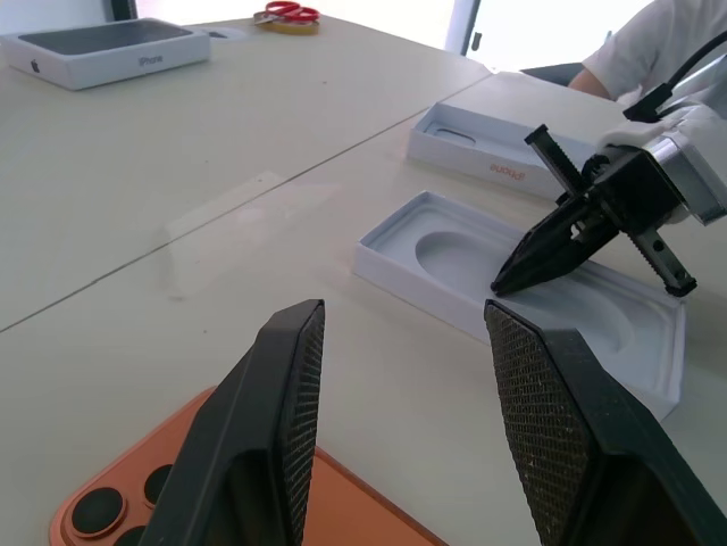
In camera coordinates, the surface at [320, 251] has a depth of 28.5 centimetres.
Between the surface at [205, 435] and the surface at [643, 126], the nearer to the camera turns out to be the surface at [205, 435].
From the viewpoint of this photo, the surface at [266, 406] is 6.4 centimetres away.
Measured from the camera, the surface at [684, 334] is 24.8 centimetres away.
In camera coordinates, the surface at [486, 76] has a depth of 69.9 centimetres.
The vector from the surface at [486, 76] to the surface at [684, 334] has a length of 57.0 centimetres.
